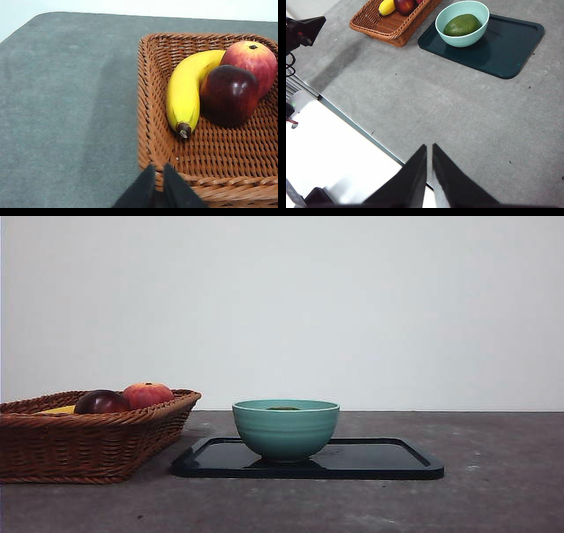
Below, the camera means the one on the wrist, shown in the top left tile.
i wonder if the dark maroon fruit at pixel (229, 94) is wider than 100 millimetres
no

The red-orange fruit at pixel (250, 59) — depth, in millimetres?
approx. 336 millimetres

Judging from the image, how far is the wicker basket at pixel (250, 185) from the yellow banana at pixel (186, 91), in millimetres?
approx. 143 millimetres

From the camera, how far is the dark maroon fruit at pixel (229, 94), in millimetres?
approx. 299 millimetres

